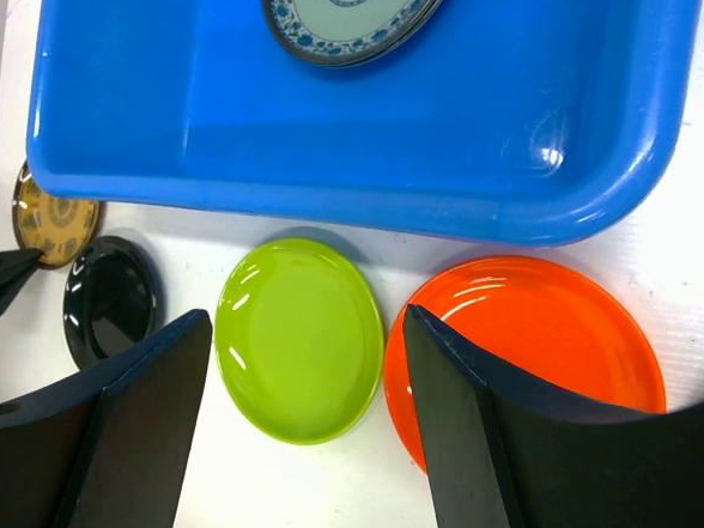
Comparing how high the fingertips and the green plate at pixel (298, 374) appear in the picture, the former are higher.
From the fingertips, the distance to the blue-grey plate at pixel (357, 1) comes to 27 centimetres.
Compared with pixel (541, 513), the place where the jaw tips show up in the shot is higher.
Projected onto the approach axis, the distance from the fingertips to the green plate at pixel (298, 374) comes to 8 centimetres.
